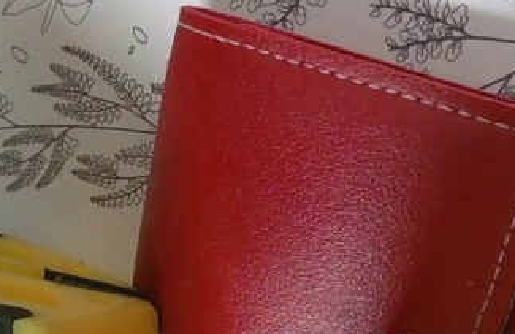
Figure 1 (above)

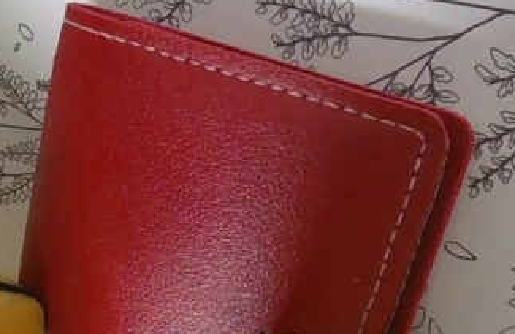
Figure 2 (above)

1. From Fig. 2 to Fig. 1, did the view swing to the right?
No
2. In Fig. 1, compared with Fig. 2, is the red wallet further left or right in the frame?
Right
